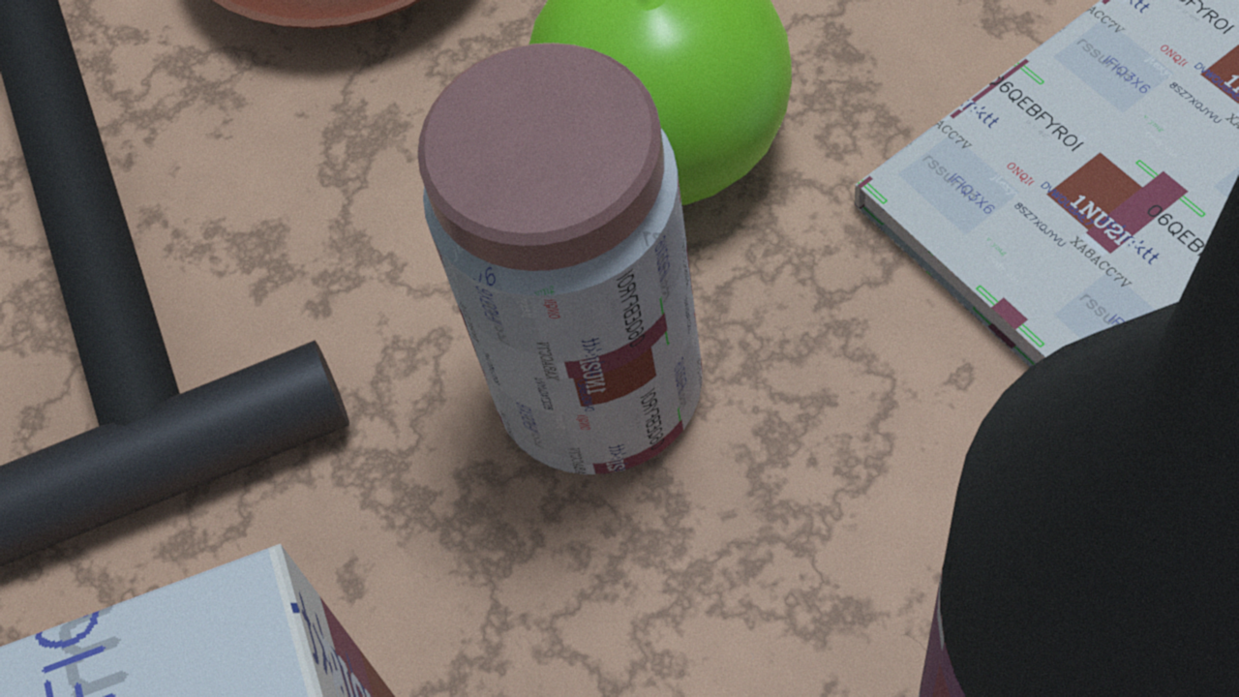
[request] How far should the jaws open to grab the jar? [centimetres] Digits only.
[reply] 5.8
